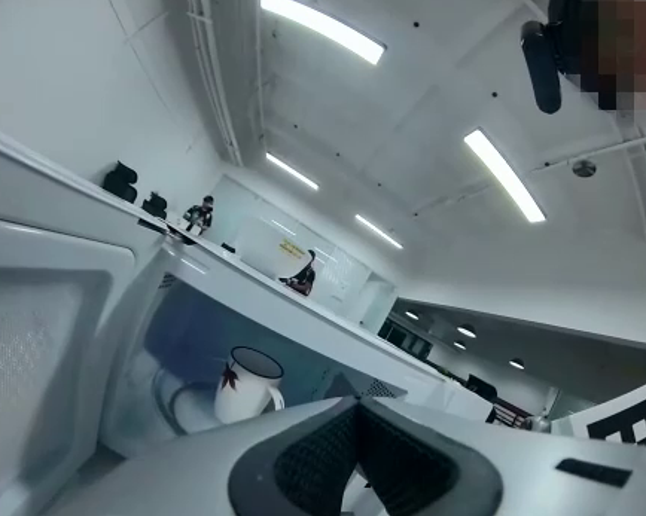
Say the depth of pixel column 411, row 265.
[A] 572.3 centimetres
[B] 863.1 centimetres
[A] 572.3 centimetres
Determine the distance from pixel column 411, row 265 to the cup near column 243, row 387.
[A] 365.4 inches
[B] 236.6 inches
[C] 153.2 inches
[B] 236.6 inches
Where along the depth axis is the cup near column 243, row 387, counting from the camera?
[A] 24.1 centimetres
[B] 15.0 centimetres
[A] 24.1 centimetres
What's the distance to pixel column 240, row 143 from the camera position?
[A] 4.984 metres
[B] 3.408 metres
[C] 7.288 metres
[A] 4.984 metres
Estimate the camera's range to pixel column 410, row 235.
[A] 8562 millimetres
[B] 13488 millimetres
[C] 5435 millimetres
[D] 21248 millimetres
[C] 5435 millimetres
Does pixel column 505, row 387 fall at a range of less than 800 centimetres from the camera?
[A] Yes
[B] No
[A] Yes
